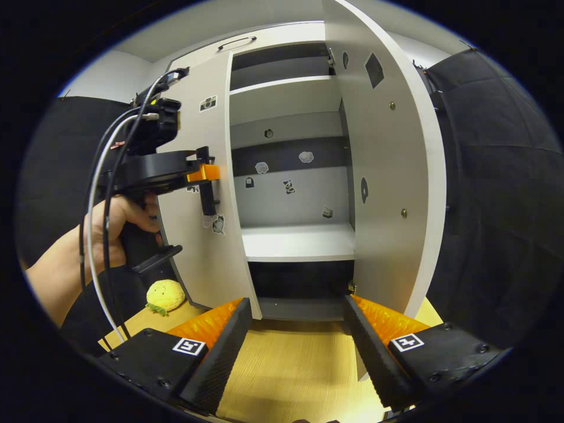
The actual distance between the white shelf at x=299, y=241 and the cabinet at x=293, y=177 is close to 25.9 centimeters.
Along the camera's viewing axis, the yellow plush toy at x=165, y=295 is 52.9 centimeters out.
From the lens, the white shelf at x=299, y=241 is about 46.2 centimeters away.
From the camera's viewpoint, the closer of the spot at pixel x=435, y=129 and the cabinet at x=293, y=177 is the spot at pixel x=435, y=129.
